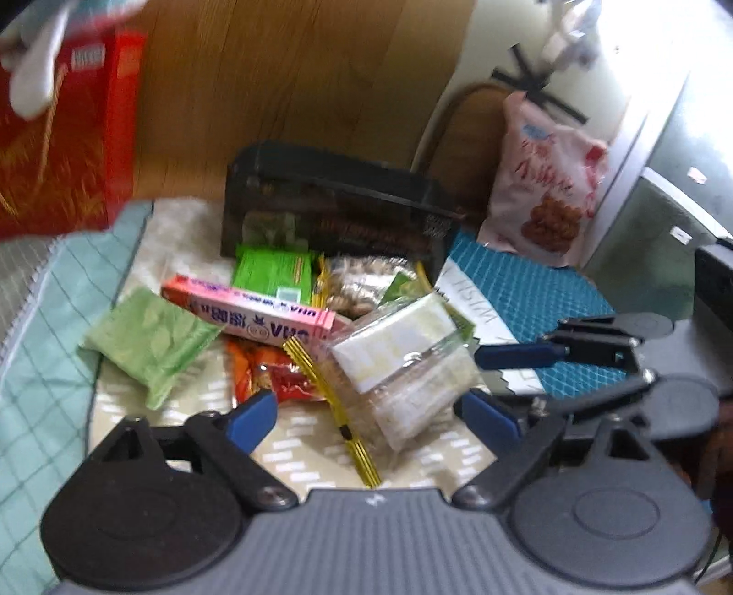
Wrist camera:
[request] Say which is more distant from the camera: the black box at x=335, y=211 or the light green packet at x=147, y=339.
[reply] The black box.
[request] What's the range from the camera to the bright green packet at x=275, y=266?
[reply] 25.0 cm.
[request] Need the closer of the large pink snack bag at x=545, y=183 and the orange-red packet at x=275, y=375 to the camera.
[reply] The orange-red packet.
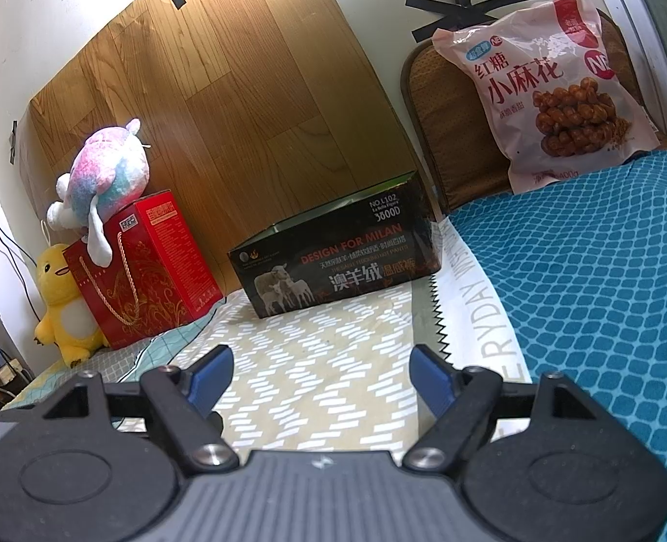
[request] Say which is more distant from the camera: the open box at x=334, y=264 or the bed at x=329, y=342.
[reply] The open box.
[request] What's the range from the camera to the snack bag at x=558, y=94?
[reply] 30.8 cm.
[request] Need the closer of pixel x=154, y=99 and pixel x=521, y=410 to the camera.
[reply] Pixel x=521, y=410.
